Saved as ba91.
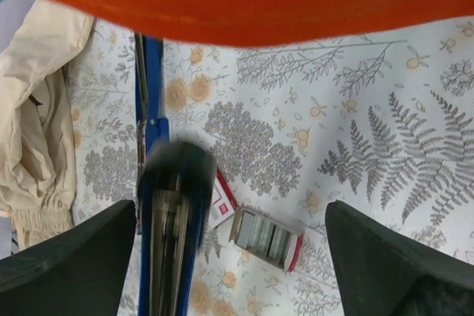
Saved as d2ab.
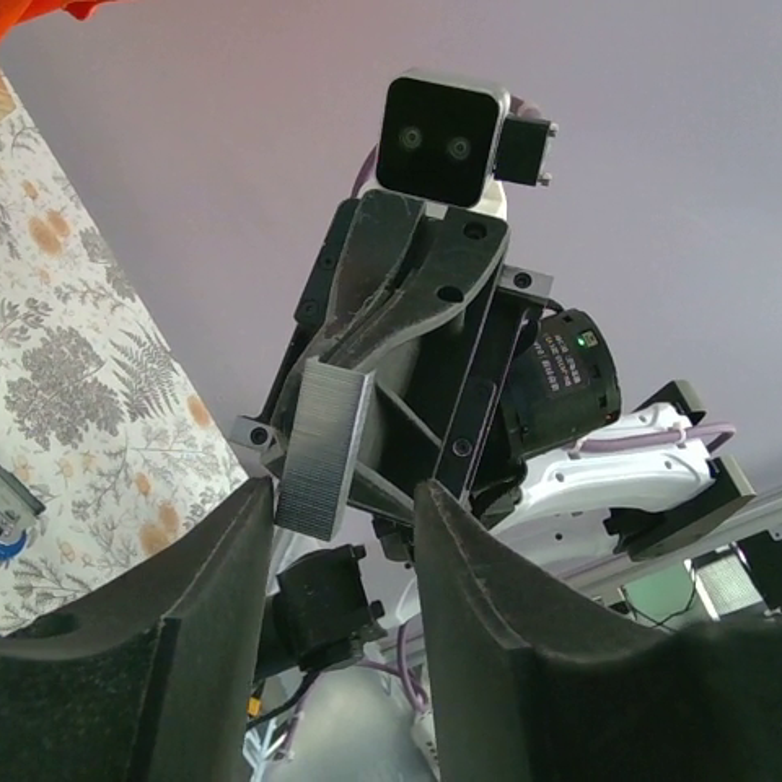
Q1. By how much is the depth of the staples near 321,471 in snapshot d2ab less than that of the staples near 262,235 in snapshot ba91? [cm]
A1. 23.1 cm

